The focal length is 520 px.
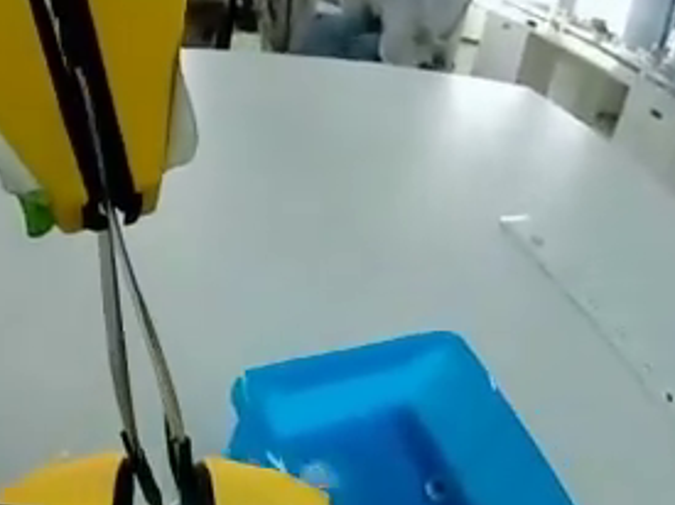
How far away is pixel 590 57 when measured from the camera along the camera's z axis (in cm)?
268.6

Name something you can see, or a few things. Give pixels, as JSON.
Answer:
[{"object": "tweezers", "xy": [143, 346]}]

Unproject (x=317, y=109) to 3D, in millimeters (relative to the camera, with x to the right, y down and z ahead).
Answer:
(-18, -168, 601)

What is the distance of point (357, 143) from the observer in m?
0.55

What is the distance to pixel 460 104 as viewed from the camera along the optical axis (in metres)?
0.80

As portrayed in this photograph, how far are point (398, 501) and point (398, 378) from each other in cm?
6.0

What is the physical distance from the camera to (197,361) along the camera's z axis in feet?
0.85

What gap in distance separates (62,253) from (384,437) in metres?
0.22

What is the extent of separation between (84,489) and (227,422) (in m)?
0.16

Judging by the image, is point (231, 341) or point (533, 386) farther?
point (533, 386)

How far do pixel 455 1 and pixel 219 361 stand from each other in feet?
7.42

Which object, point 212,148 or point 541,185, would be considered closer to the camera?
point 212,148

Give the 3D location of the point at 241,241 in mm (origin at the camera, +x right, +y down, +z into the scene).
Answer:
(-66, -8, 353)

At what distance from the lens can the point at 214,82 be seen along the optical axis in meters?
0.59

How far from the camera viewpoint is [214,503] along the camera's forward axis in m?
0.09

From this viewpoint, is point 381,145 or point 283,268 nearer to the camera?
point 283,268

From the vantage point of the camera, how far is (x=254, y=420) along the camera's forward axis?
18.5 cm

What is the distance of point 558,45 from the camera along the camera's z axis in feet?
8.86
